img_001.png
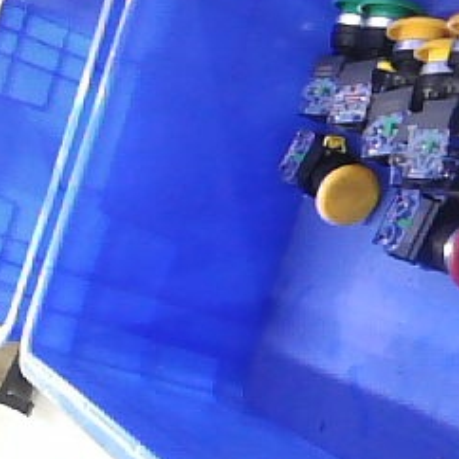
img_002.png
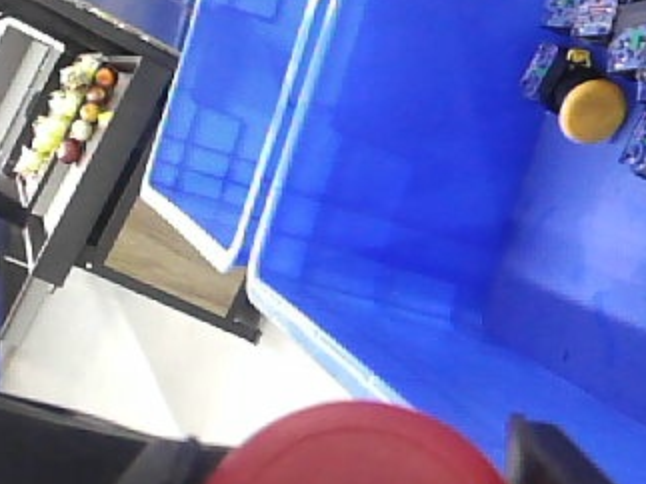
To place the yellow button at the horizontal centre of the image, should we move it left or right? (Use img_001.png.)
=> Left.
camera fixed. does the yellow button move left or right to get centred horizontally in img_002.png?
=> Left.
